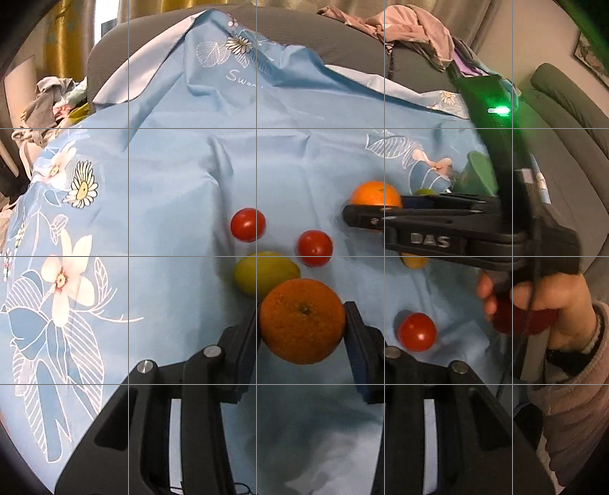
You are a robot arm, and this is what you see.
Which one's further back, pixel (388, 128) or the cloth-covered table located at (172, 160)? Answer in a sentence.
Seen from the camera, of pixel (388, 128) and the cloth-covered table located at (172, 160) the further one is pixel (388, 128).
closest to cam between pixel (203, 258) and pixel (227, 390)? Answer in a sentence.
For pixel (203, 258) versus pixel (227, 390), closer to the camera is pixel (227, 390).
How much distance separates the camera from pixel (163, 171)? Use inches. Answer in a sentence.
Looking through the camera, pixel (163, 171) is about 6.9 inches away.
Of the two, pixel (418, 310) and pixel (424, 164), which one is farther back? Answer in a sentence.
Between pixel (418, 310) and pixel (424, 164), the one lying at greater depth is pixel (424, 164).
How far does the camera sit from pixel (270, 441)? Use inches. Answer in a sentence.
From the lens, pixel (270, 441) is about 3.9 inches away.
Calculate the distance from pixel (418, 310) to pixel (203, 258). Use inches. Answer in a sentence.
The estimated distance from pixel (203, 258) to pixel (418, 310) is 7.0 inches.
